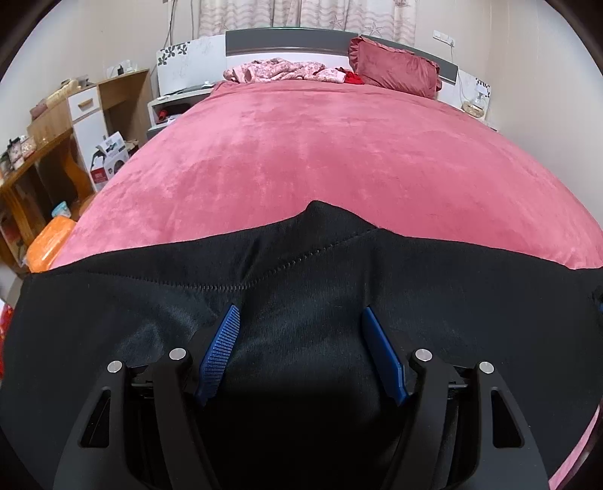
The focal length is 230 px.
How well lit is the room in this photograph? The room is brightly and fairly evenly lit.
i need the depth for the red pillow at (396, 68)
I need it in centimeters. Number only. 110.4
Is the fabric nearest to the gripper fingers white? No, that fabric is black.
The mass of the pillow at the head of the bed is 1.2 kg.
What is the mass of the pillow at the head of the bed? The pillow has a mass of 1.2 kg.
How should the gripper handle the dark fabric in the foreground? Pinch a fold gently and lift slowly.
